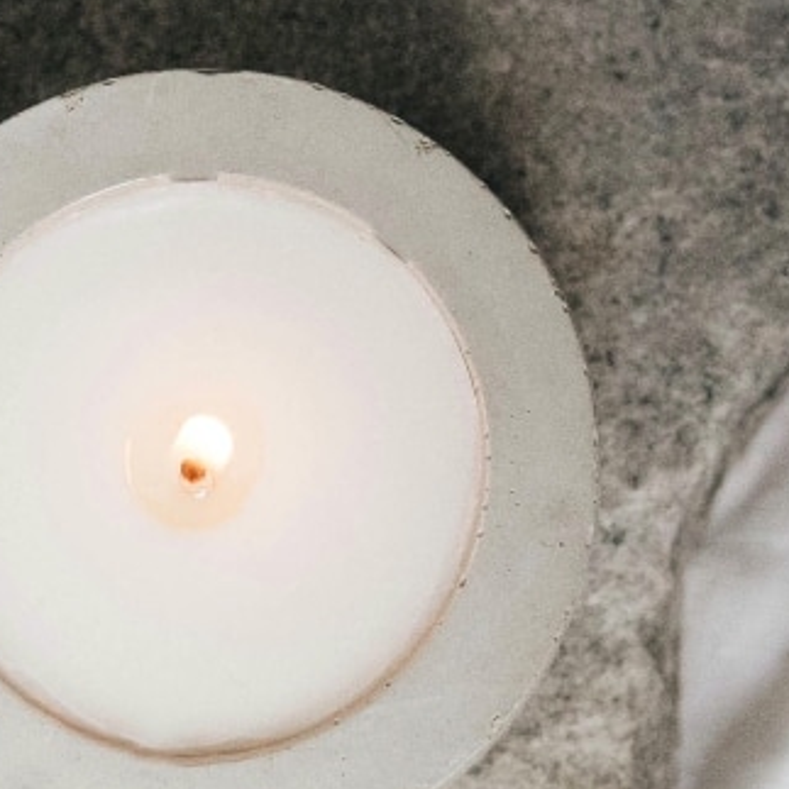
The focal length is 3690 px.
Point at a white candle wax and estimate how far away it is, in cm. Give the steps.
Position in the image: (201, 462)
Endpoints: (138, 746), (265, 184)
Span in the image = √((265 − 138)² + (746 − 184)²) = 576 px
True span ≈ 4.0 cm
Distance = focal length × true span / span in the image = 3690 × 4.0 / 576 = 25.6 cm
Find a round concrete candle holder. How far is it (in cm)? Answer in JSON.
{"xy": [348, 738], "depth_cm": 25.1}
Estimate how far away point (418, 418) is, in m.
0.26
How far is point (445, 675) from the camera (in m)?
0.25
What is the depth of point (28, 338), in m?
0.26
